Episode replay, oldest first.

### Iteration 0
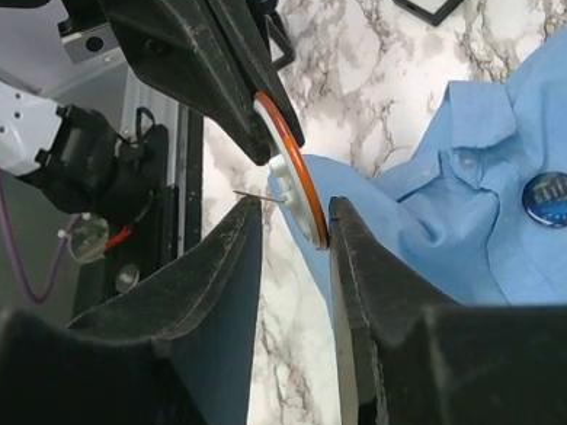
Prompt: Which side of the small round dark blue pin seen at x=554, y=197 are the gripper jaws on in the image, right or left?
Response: left

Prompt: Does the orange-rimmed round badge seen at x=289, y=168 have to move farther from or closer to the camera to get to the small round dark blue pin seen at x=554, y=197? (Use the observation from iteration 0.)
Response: farther

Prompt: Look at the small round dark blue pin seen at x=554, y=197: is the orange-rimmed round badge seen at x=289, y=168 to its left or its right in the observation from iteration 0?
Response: left


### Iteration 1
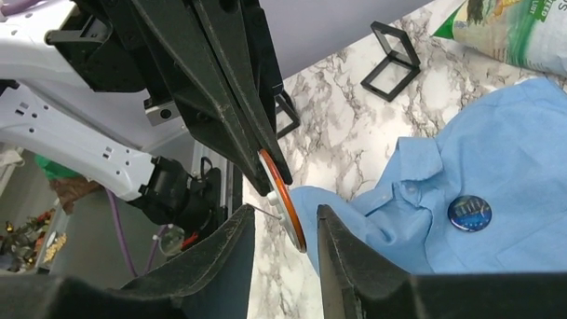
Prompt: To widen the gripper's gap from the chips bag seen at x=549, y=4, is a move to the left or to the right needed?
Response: left

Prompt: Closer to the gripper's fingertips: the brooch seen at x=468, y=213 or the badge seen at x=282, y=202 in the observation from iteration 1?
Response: badge

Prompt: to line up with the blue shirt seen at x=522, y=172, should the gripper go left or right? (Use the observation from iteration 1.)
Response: right

